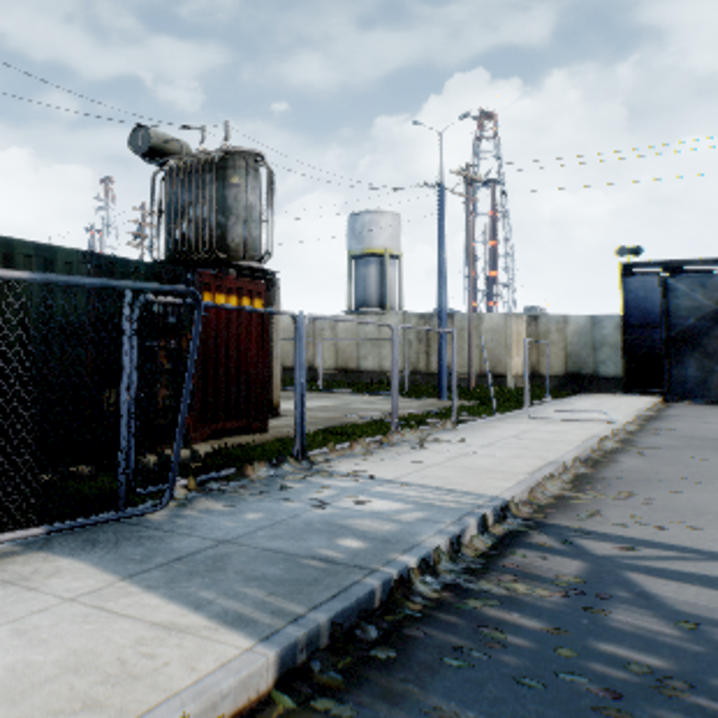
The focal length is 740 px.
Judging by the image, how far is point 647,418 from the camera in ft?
83.6

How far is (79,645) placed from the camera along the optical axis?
4028mm

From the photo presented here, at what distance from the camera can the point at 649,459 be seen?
1502cm

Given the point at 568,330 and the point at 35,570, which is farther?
the point at 568,330

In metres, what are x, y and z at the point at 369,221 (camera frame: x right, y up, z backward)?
(0.37, 10.74, -57.25)

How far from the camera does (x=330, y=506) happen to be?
8.16m

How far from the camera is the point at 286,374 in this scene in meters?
40.3

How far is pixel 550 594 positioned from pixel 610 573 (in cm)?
98

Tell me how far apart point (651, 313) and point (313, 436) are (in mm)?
26822

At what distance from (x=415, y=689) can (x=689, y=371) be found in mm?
34914

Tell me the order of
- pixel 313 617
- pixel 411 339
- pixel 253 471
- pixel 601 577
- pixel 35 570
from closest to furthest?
pixel 313 617 → pixel 35 570 → pixel 601 577 → pixel 253 471 → pixel 411 339

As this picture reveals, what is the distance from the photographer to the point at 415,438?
1434cm

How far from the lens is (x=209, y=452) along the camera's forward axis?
12.4 meters

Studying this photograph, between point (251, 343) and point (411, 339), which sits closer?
point (251, 343)

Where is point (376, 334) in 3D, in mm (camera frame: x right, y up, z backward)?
(528, 1370, -38372)

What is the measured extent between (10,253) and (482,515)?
20.8 feet

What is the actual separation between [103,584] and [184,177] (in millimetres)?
14429

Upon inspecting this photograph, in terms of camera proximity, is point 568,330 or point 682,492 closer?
point 682,492

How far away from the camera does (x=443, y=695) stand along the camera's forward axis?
4.35 metres

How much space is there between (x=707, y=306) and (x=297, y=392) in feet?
98.9

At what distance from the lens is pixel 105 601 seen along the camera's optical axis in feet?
15.5

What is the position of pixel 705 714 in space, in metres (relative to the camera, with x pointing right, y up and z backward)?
(1.70, -1.79, -4.46)

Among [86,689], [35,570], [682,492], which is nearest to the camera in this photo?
[86,689]
